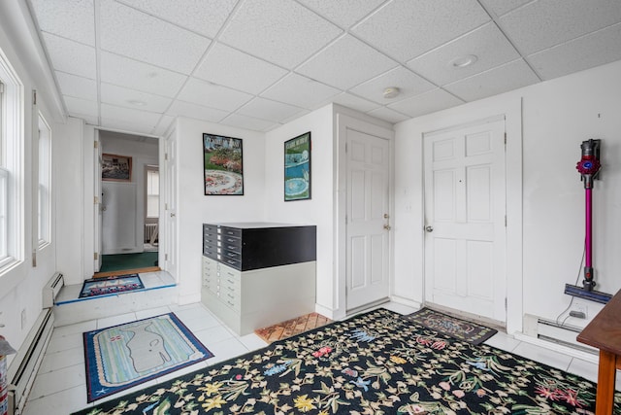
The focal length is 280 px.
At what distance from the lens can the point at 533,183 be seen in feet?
8.93

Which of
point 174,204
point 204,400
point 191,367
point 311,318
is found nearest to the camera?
point 204,400

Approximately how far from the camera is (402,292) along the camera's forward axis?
381 centimetres

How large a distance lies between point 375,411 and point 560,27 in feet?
9.01

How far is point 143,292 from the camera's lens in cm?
356

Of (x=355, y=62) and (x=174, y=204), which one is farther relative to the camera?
(x=174, y=204)

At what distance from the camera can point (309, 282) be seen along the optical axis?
3.41m

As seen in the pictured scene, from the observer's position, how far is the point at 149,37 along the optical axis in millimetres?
1976

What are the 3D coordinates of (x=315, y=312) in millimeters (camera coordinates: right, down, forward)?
(65, 1267, 3439)

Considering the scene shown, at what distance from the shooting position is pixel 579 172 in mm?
2369

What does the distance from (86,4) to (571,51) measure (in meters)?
3.33

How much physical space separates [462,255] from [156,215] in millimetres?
7659

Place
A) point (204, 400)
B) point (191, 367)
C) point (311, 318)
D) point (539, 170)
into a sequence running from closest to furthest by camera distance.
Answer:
point (204, 400) < point (191, 367) < point (539, 170) < point (311, 318)

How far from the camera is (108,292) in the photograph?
3531mm

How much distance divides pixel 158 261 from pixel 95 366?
3.04 metres

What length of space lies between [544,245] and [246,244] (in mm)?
2842

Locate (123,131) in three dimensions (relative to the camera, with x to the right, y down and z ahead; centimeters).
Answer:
(-285, -115, 434)

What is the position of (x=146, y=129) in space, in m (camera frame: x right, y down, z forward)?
(-2.49, -1.18, 4.31)

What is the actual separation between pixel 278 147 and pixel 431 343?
3063mm

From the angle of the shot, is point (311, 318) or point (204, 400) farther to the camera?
point (311, 318)

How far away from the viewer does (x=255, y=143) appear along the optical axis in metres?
4.38

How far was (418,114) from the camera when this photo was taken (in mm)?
3568
